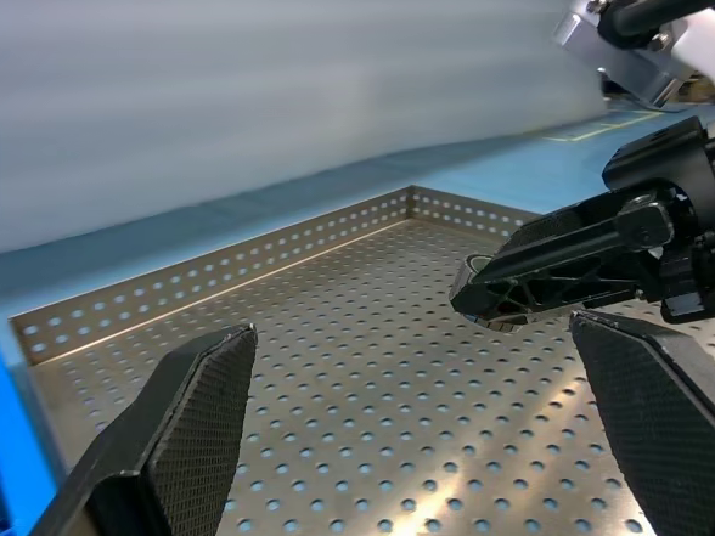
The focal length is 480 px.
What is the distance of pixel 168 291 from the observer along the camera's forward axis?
0.39 m

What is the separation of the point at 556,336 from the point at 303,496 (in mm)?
204

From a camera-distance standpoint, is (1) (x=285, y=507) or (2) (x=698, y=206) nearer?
(2) (x=698, y=206)

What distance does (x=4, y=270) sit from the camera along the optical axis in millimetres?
472

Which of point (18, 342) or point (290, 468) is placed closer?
point (290, 468)

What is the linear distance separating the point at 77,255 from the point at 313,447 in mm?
374

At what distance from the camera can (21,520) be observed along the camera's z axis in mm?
161

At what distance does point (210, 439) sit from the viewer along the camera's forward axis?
0.08 metres

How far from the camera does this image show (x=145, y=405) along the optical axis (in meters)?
0.07

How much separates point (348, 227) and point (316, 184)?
0.20 m

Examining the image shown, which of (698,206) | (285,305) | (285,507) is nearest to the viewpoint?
(698,206)

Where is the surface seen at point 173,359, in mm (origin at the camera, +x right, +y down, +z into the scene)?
(-31, 16, 81)

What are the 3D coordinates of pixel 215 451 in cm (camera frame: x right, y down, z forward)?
(-2.4, 3.1, 8.0)

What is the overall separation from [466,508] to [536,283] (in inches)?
4.39

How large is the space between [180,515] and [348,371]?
25.4 centimetres

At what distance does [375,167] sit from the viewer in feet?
2.42

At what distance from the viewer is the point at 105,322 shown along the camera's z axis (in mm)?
367

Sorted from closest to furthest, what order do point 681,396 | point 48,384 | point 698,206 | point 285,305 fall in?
1. point 681,396
2. point 698,206
3. point 48,384
4. point 285,305

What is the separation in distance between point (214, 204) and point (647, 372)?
602 millimetres

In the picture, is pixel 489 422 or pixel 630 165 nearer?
pixel 630 165

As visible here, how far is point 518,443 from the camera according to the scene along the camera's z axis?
251 mm

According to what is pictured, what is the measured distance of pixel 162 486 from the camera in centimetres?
6.2

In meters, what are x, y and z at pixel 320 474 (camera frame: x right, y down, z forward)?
(-0.019, 0.106, 0.244)
